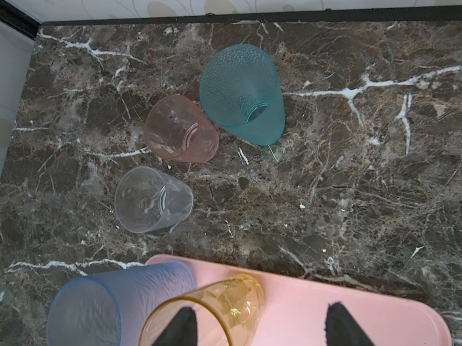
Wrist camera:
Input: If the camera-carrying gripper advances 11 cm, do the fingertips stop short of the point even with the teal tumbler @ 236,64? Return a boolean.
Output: True
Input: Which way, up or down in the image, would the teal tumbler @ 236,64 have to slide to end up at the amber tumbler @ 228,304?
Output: Down.
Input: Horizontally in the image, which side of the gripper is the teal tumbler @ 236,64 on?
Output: Left.
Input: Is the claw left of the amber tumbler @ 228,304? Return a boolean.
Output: False
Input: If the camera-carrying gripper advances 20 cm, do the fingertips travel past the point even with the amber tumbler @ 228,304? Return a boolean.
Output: True
